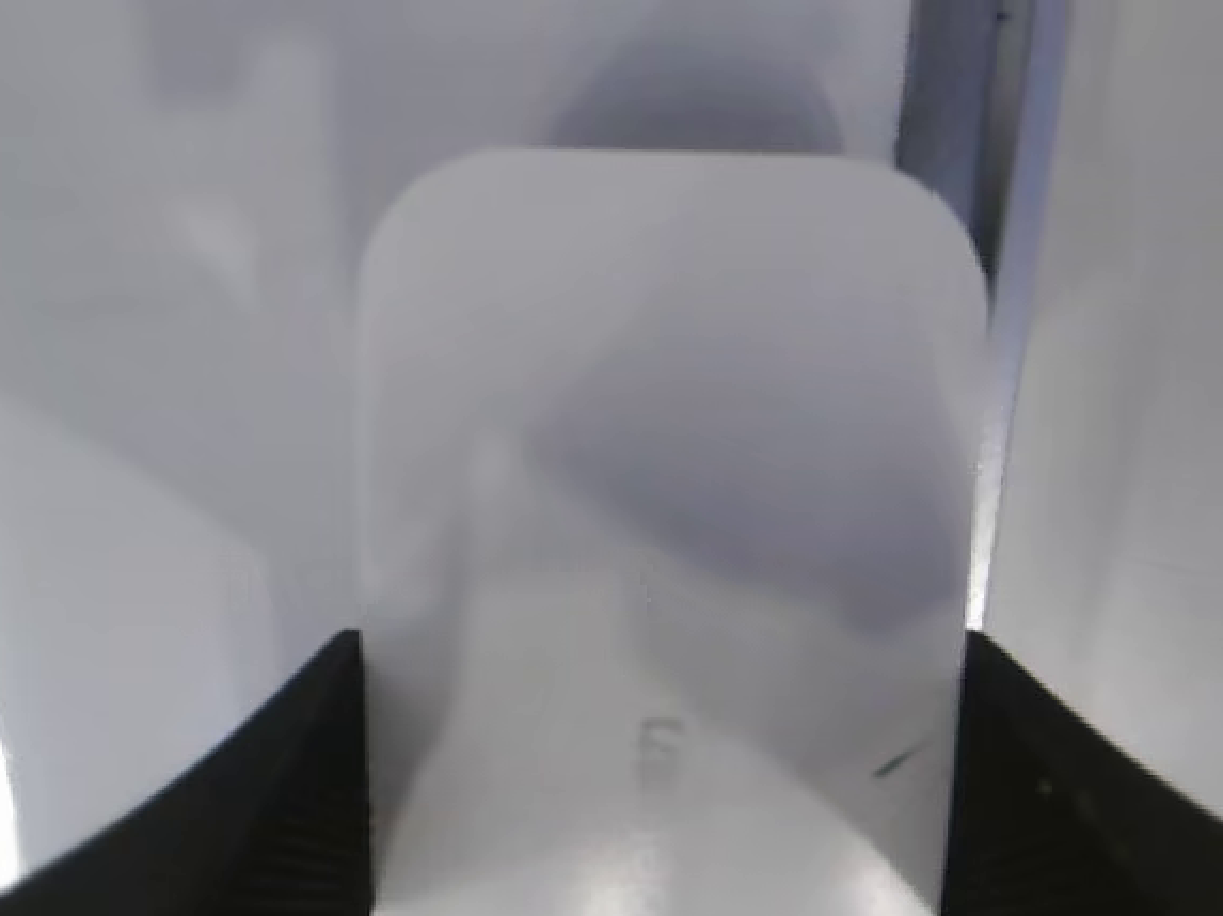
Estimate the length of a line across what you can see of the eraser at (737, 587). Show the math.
Real size ≈ 6.1 cm
Edges: (363, 587), (963, 587)
Apparent size = 963 - 363 = 600 px
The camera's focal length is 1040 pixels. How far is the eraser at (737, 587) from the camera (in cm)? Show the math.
Depth = focal length · real size / apparent size = 1040 · 6.1 / 600 = 10.6 cm
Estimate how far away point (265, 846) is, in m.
0.081
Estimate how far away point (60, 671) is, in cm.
14.9
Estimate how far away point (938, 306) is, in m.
0.103
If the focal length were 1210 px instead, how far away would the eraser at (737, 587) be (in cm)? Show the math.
Depth = focal length · real size / apparent size = 1210 · 6.1 / 600 = 12.3 cm
